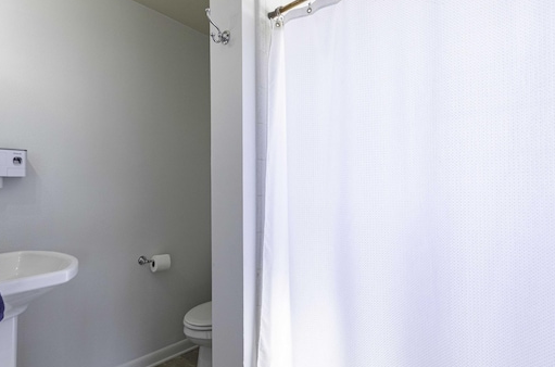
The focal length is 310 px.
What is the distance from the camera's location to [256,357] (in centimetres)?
129

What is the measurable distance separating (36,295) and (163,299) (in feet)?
3.81

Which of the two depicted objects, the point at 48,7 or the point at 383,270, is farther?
the point at 48,7

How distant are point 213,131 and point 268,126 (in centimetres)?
25

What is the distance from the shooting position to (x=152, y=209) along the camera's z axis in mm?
2131

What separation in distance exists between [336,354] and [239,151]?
84 centimetres

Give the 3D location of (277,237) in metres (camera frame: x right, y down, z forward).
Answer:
(0.00, 0.22, 1.27)

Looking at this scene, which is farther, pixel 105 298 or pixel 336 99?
pixel 105 298

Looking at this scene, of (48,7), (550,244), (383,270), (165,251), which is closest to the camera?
(550,244)

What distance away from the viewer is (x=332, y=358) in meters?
1.11

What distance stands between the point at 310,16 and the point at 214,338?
4.61ft

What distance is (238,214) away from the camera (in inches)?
49.5

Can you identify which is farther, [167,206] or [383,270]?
[167,206]

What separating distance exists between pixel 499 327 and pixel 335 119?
768 millimetres

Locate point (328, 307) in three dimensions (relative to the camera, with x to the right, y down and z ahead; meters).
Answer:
(0.18, 0.46, 1.13)

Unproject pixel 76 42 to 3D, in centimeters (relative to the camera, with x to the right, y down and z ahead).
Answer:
(-123, -86, 178)

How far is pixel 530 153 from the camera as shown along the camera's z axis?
0.81 meters

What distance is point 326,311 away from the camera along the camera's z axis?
3.73ft

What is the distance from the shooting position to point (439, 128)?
934mm

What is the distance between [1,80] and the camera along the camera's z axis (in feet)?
4.91

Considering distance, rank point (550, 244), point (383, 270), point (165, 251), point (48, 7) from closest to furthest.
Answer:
1. point (550, 244)
2. point (383, 270)
3. point (48, 7)
4. point (165, 251)

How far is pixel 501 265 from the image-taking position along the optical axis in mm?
837

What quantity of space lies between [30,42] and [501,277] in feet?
7.65
